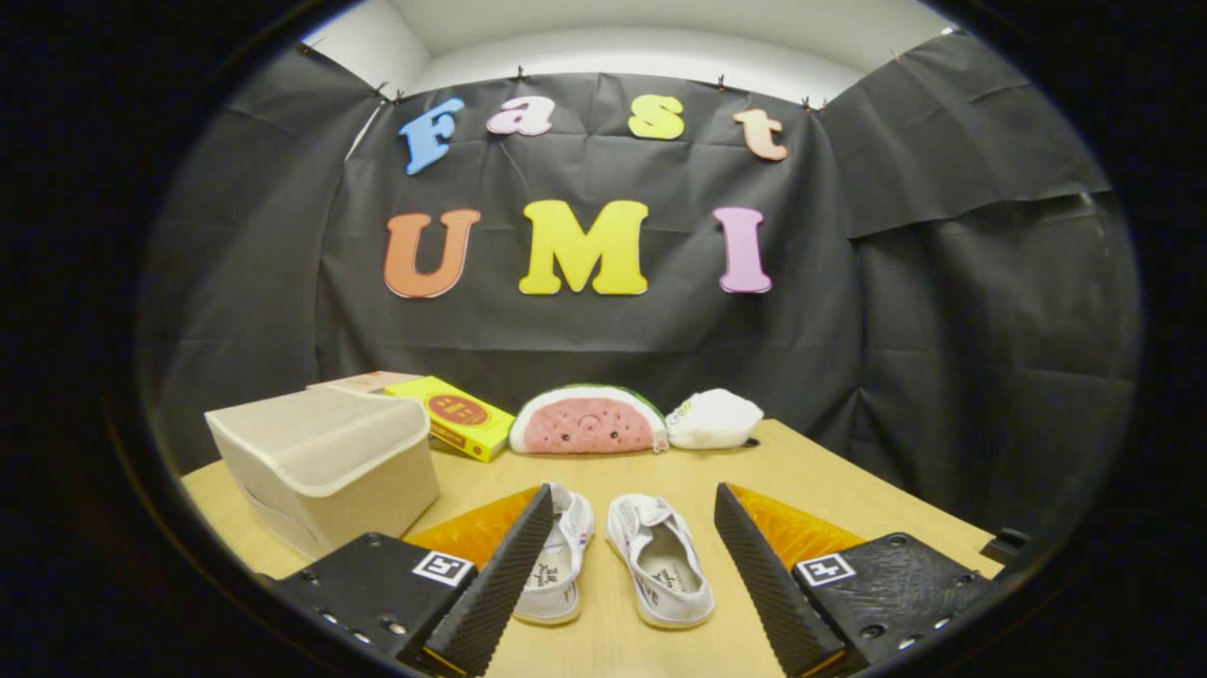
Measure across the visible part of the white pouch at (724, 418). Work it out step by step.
Actual span: about 19.5 cm
Edges: (664, 421), (763, 417)
Span in pixels = sqrt((763 - 664)^2 + (421 - 417)^2) = 99 px
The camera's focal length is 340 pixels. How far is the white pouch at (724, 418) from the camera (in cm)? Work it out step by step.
Distance from the camera = focal length * actual span / span in pixels = 340 * 19.5 / 99 = 67.0 cm
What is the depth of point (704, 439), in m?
0.616
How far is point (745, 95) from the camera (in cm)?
98.4
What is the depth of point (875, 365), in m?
0.863
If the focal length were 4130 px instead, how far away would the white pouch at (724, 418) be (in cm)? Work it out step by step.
Distance from the camera = focal length * actual span / span in pixels = 4130 * 19.5 / 99 = 813.5 cm
